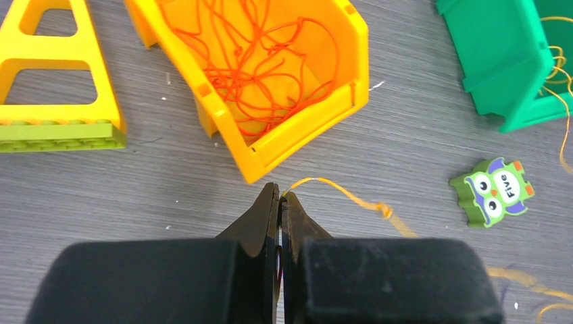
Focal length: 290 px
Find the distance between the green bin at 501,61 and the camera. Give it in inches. 10.2 inches
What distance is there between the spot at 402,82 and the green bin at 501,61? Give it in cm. 8.4 centimeters
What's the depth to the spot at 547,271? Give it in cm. 28.1 centimeters
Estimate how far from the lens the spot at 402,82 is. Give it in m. 0.287 meters
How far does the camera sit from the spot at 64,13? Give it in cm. 22.8 centimeters
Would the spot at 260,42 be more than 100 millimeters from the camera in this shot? yes
